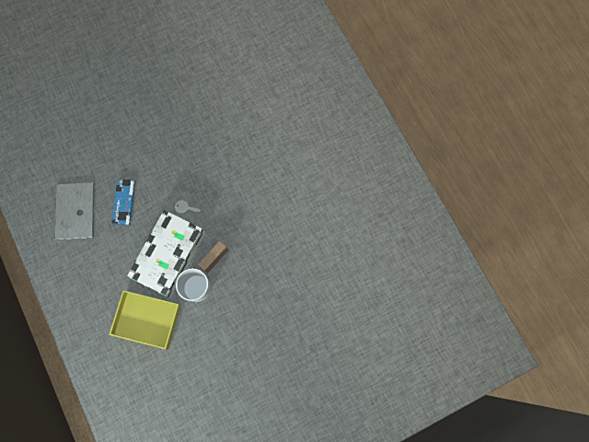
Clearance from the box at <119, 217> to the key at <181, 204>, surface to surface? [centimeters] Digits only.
8.5
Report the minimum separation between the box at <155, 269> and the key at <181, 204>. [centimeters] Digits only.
1.3
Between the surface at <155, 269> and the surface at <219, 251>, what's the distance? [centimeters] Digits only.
12.4
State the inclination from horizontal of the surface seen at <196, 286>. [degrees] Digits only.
0
